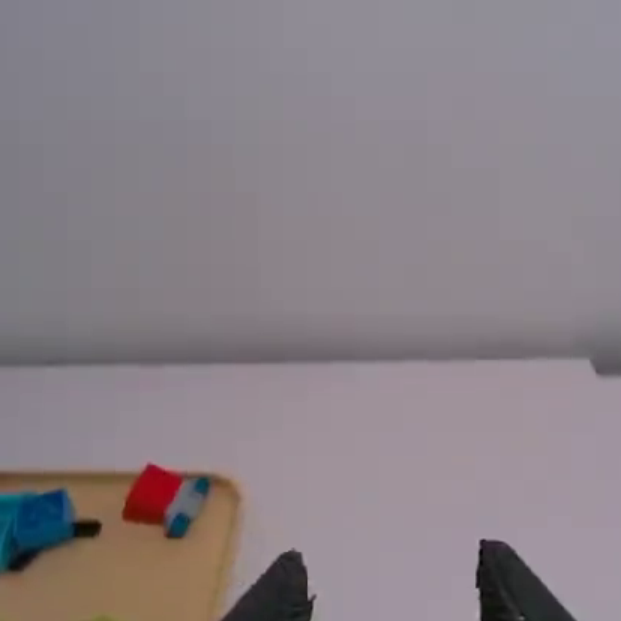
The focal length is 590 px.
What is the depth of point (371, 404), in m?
0.53
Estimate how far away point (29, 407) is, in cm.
52.3
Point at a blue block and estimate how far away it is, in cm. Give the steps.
Position in the image: (44, 521)
Opposite edges: (37, 496), (50, 547)
Span in the image = √((50 - 37)² + (547 - 496)²) = 53 px
Real span ≈ 3.7 cm
Depth = focal length × real span / span in the image = 590 × 3.7 / 53 = 41.2 cm
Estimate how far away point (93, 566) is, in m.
0.40
